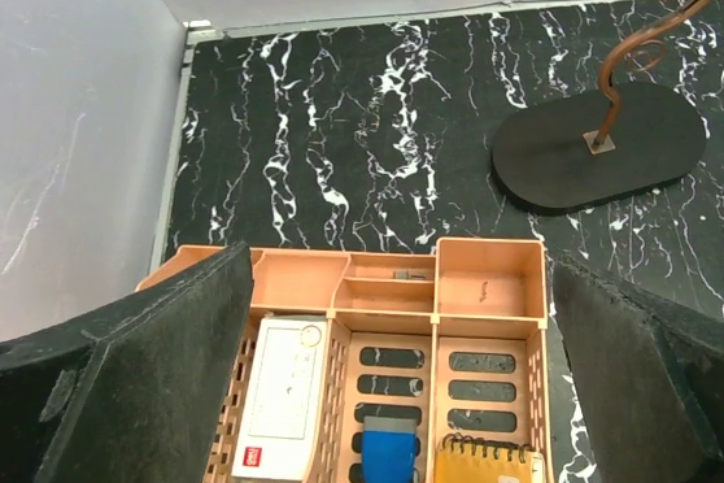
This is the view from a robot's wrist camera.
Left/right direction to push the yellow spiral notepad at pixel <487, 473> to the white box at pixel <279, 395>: left.
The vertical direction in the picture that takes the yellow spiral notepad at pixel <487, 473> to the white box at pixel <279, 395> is up.
